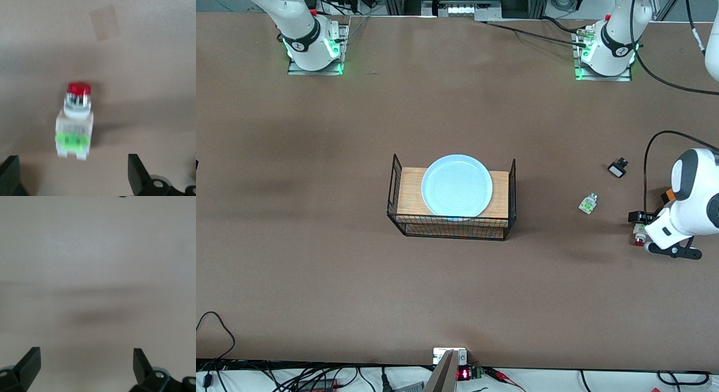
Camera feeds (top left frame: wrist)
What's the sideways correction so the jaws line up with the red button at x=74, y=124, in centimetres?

0.2 cm left.

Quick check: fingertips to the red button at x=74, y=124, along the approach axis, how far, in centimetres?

3.0 cm.

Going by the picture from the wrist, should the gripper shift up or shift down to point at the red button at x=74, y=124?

Up.

